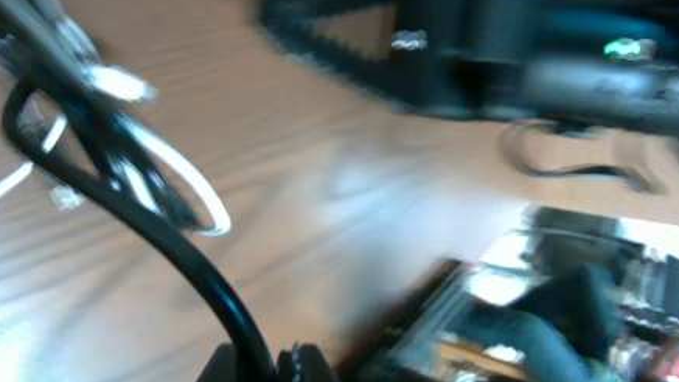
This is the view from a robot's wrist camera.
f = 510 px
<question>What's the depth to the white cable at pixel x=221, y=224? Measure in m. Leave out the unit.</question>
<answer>0.317</answer>
